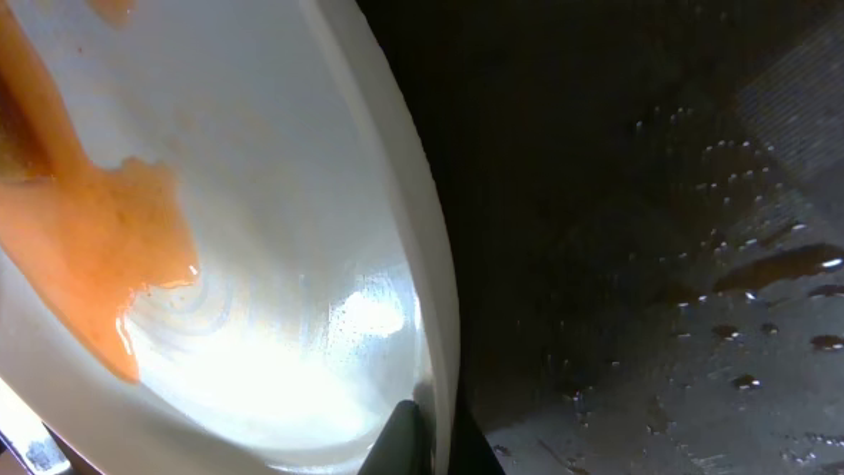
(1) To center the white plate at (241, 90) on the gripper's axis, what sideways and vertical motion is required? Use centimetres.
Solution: left by 3.5 / up by 6.3
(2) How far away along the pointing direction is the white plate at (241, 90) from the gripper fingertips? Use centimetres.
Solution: 1.7
